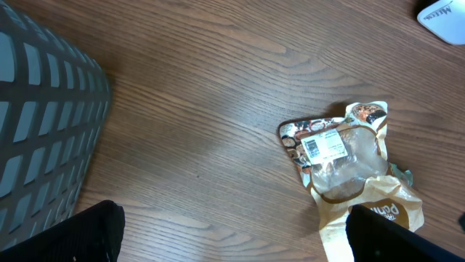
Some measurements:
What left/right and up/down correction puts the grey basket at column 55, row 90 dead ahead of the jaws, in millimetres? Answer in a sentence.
Jog 123 mm to the left and 27 mm up.
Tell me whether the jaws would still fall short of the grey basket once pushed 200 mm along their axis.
No.
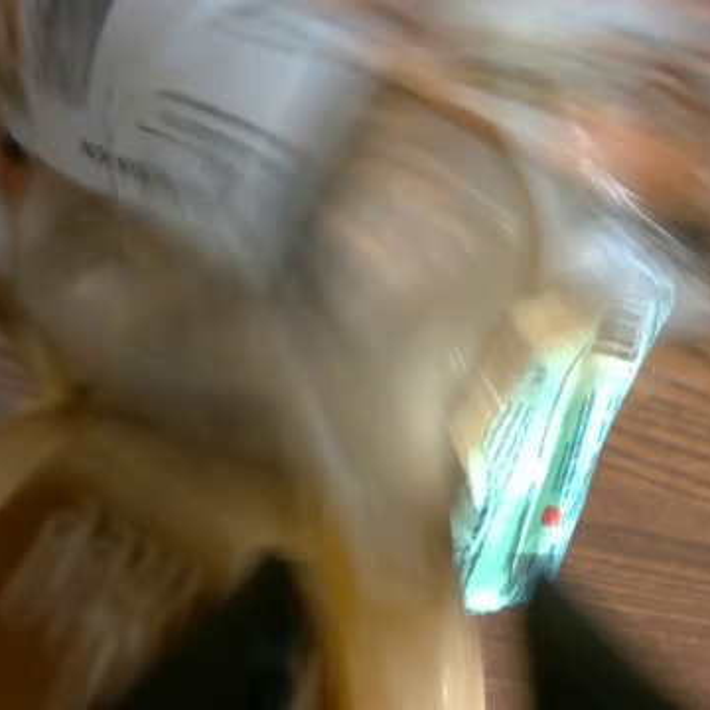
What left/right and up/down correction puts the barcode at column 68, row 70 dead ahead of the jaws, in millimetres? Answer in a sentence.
Jog 74 mm to the left and 67 mm up.
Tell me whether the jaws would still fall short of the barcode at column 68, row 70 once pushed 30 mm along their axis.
Yes.
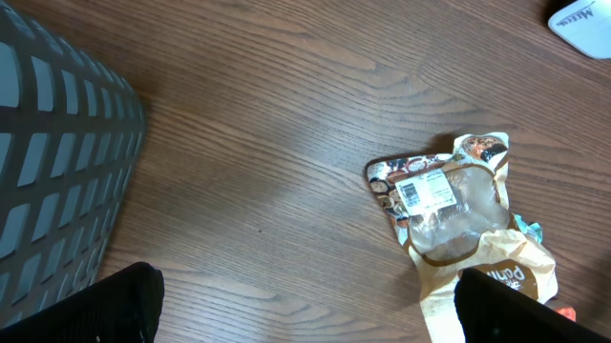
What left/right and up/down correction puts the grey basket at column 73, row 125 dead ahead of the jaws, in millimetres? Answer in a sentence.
Jog 124 mm to the left and 23 mm up.
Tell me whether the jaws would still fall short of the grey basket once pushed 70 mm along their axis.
Yes.
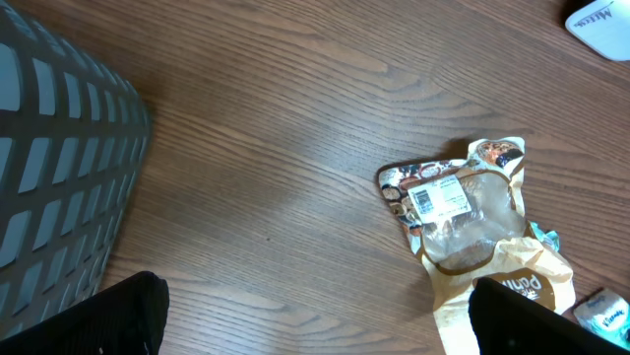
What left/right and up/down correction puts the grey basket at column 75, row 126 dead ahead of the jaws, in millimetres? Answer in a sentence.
Jog 124 mm to the left and 25 mm up.
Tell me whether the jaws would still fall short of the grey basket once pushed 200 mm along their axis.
No.
